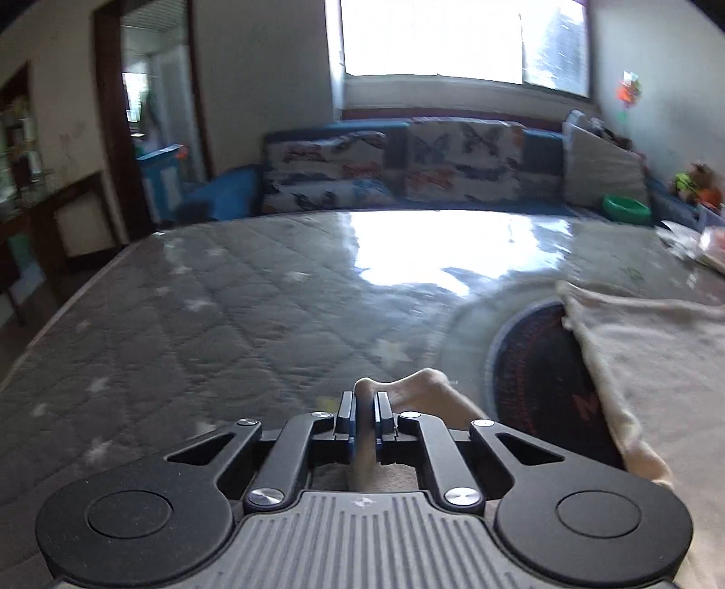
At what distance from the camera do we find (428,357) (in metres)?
0.231

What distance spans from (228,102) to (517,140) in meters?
1.629

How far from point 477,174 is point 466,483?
5.686 ft

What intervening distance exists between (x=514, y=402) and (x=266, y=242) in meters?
0.340

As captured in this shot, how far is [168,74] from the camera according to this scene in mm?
2512

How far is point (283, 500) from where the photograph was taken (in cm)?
5.8

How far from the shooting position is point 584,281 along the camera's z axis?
0.302 metres

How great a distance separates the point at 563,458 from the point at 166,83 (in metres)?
4.325

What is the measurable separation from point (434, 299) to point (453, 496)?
236 mm

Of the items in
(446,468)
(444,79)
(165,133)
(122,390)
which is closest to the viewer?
(446,468)

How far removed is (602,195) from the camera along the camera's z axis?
143.3cm

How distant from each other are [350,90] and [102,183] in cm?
193.7

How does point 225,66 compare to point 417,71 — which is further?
point 417,71

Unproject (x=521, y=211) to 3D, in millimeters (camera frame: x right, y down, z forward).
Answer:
(748, -506, 1425)

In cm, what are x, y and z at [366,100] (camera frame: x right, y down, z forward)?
(1.2, -153.9, 202.9)

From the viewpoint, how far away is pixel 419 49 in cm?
192.8

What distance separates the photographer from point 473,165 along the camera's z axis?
1.515 meters

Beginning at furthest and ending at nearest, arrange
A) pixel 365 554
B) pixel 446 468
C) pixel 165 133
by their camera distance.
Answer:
1. pixel 165 133
2. pixel 446 468
3. pixel 365 554

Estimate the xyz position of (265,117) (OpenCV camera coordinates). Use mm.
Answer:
(-562, -1143, 1611)

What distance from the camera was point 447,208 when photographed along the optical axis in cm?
145.1

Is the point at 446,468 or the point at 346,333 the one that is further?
the point at 346,333

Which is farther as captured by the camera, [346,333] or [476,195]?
[476,195]

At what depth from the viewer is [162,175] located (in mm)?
2602
